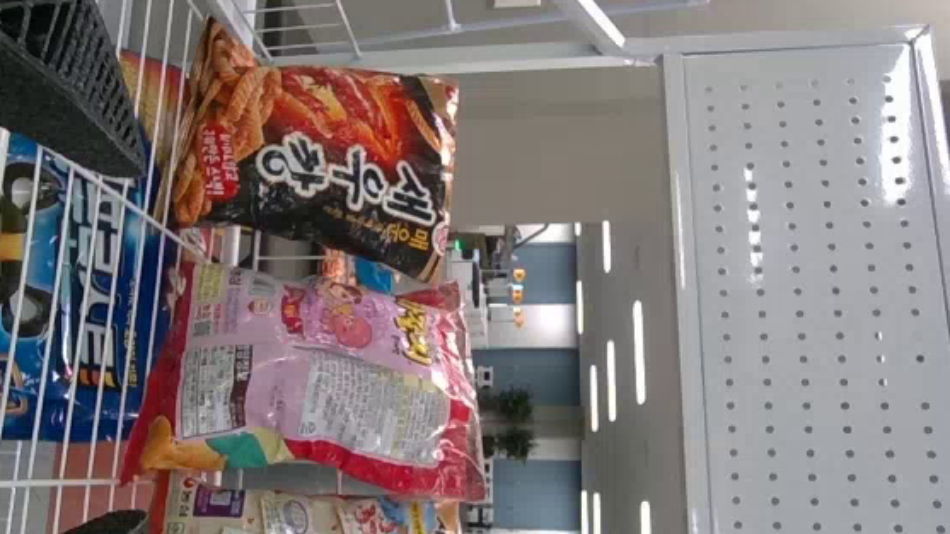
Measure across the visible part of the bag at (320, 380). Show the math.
True size ≈ 20.4 cm
Endpoints: (154, 371), (473, 389)
Size in the image = √((473 − 154)² + (389 − 371)²) = 320 px
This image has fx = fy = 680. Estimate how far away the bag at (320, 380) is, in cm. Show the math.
Distance from the camera = focal length × true size ÷ size in the image = 680 × 20.4 ÷ 320 = 43.3 cm
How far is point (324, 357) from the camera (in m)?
0.411
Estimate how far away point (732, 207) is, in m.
0.480
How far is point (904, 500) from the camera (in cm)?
42.0
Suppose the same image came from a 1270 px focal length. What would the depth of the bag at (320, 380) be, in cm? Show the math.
Distance from the camera = focal length × true size ÷ size in the image = 1270 × 20.4 ÷ 320 = 81.0 cm
